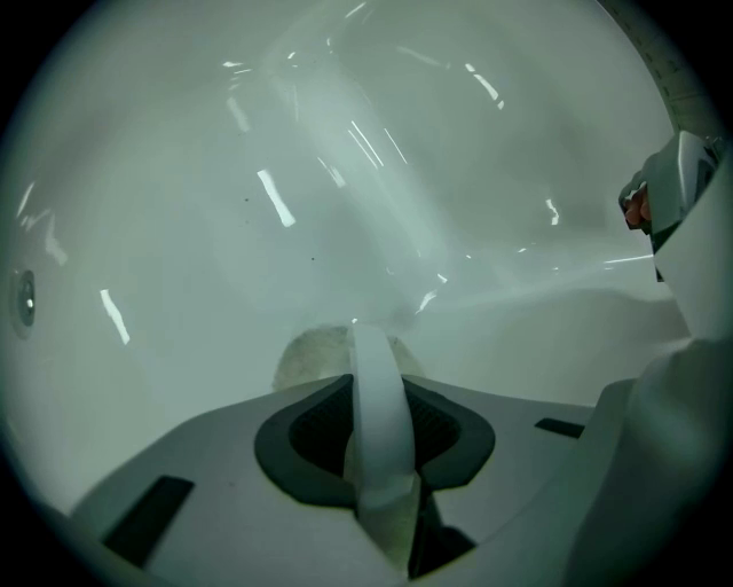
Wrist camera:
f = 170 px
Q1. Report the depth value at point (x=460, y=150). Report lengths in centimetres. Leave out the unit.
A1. 16.9

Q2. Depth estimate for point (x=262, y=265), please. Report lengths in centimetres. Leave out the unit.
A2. 14.9

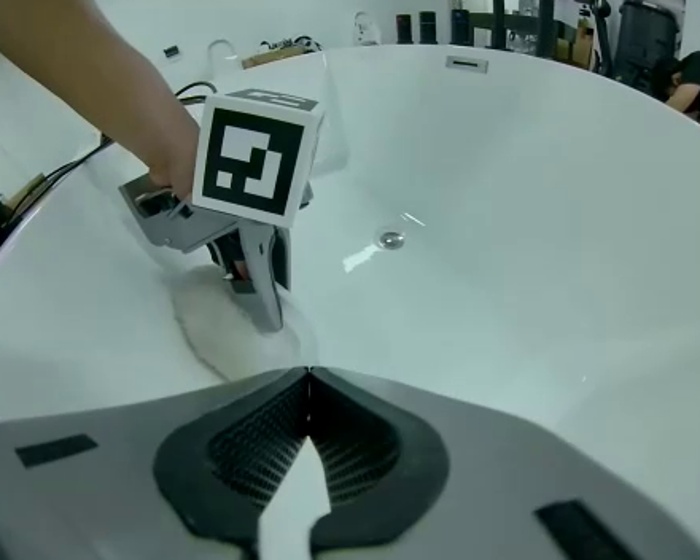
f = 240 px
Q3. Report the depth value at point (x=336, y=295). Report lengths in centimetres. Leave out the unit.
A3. 57.6

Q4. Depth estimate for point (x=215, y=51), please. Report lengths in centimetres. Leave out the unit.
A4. 170.7

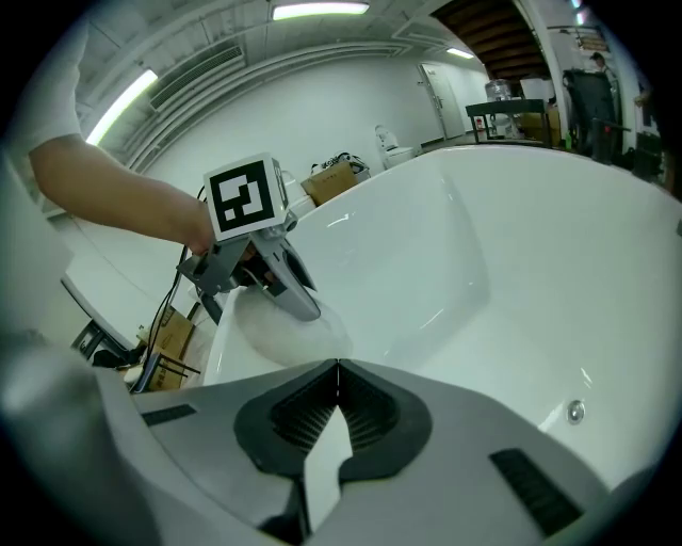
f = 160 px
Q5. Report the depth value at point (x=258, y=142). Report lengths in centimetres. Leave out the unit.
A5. 180.1

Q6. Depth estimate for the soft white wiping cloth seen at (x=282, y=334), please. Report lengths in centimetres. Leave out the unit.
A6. 18.5

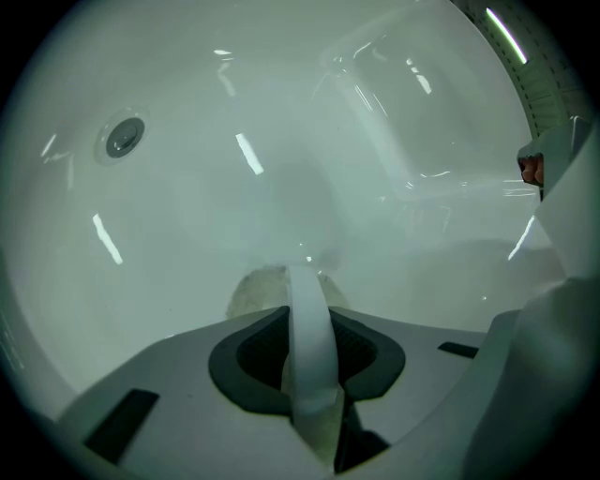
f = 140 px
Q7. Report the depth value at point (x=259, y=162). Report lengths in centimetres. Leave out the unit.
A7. 18.3

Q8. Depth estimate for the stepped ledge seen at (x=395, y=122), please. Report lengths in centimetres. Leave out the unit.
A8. 27.5

